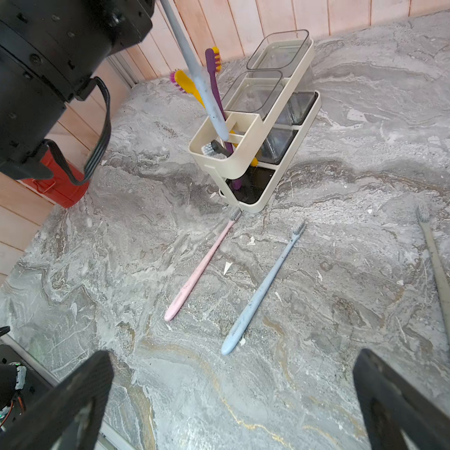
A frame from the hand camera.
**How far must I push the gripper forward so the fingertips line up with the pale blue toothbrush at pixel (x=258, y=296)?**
18.2 centimetres

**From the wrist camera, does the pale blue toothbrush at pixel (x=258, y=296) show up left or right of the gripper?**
right

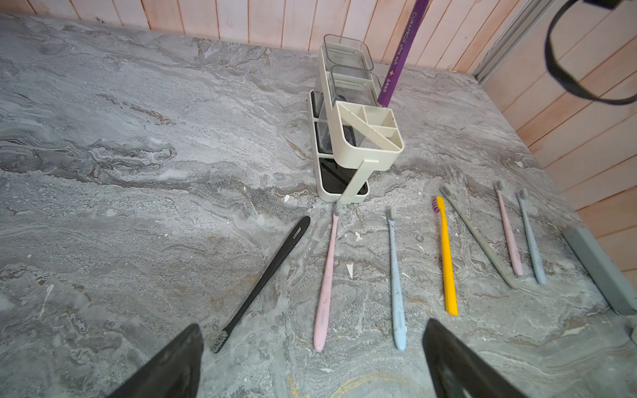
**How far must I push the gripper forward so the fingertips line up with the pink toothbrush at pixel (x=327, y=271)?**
15.7 centimetres

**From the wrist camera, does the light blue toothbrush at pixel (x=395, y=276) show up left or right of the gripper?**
right

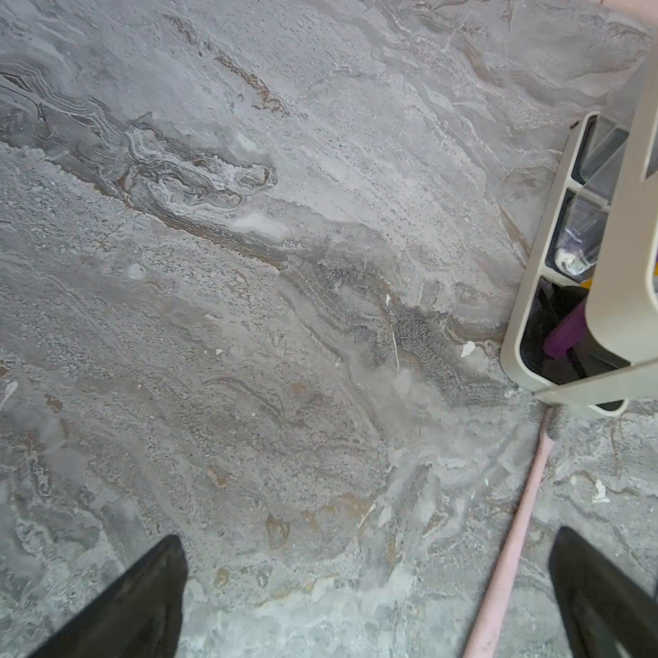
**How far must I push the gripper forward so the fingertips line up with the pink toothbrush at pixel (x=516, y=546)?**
7.6 centimetres

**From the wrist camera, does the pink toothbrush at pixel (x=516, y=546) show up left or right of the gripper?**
right

